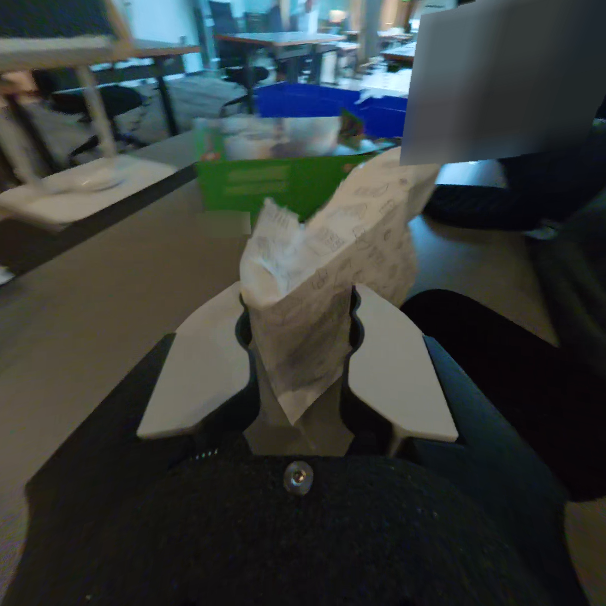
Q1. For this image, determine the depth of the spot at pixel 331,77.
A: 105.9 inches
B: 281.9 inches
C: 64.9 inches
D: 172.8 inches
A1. D

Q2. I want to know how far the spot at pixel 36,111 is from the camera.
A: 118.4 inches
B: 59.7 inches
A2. A

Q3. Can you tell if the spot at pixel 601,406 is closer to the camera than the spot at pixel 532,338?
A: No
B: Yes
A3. B

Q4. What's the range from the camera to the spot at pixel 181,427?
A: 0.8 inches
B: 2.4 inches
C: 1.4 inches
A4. B

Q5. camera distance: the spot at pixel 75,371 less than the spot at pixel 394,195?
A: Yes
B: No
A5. B

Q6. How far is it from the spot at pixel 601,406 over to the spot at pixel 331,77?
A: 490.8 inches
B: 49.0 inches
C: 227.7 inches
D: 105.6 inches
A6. C

